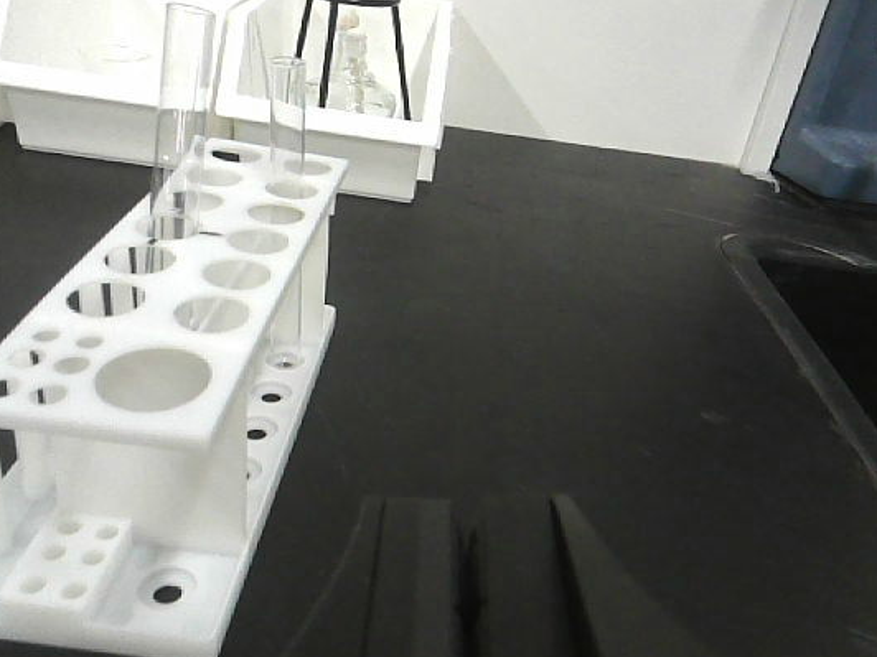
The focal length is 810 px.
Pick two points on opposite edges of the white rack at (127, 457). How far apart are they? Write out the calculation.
Physical size ≈ 16.6 cm
Endpoints: (101, 650), (166, 182)
Apparent size = √((166 − 101)² + (650 − 182)²) = 472 px
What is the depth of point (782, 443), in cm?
42.4
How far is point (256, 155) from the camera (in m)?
0.40
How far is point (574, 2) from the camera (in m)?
0.75
